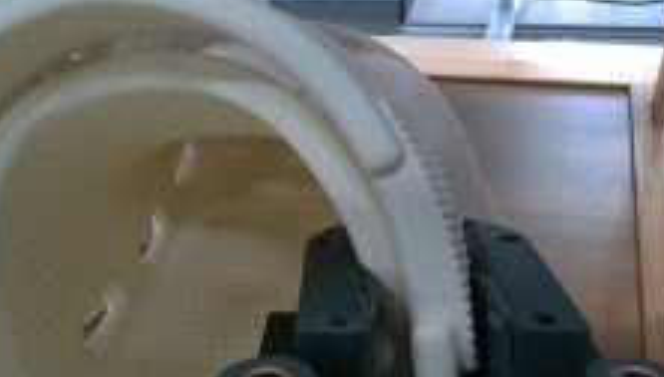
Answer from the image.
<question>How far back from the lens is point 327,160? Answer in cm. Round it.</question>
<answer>About 9 centimetres</answer>
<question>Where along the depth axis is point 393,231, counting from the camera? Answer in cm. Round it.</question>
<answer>About 9 centimetres</answer>
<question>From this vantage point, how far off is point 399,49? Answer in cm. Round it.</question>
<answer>About 39 centimetres</answer>
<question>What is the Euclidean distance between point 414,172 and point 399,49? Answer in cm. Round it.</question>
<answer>About 32 centimetres</answer>
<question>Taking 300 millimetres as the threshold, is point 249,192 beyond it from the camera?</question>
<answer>No</answer>
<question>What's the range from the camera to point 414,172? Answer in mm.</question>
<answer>About 89 millimetres</answer>
